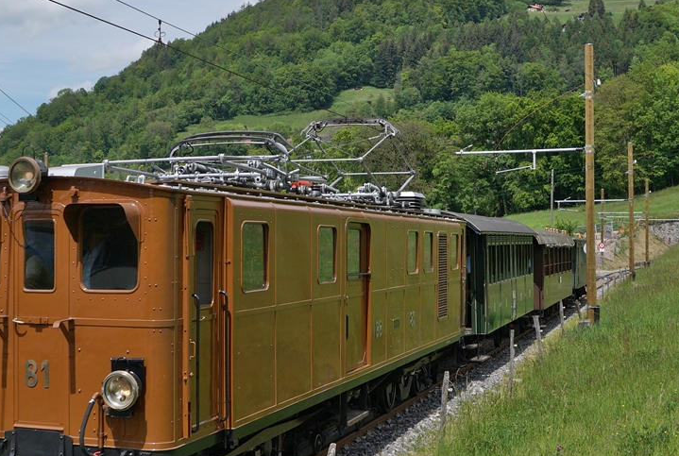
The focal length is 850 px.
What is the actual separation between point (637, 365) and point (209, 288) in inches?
321

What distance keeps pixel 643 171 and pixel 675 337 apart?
234ft

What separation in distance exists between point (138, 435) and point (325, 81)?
57.0 metres

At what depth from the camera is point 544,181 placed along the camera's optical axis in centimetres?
7139

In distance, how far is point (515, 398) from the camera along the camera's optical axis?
12.7m

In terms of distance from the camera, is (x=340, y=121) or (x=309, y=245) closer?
(x=309, y=245)

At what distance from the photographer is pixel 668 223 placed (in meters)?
68.7

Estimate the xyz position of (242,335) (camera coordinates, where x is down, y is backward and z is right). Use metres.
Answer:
(1.04, -8.11, -0.94)

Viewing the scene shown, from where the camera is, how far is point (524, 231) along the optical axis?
23229 millimetres

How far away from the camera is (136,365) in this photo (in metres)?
6.92

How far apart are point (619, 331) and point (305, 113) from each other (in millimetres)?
55662

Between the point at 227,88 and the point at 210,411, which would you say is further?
the point at 227,88

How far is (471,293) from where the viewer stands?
18.7 metres

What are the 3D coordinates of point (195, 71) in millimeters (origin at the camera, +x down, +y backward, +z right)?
(-8727, -47425, -8035)

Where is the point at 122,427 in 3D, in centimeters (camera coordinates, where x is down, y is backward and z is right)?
(168, -693, -183)

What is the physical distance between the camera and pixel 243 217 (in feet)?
26.7

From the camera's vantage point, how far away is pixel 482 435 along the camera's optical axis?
10680 millimetres

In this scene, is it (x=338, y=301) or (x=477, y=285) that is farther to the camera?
(x=477, y=285)

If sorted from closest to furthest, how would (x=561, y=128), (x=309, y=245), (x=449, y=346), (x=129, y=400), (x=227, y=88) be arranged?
(x=129, y=400)
(x=309, y=245)
(x=449, y=346)
(x=227, y=88)
(x=561, y=128)

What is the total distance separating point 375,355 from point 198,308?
16.6 ft

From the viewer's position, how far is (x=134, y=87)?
1893 inches

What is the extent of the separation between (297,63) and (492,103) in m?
24.0

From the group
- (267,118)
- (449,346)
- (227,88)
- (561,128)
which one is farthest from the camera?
(561,128)
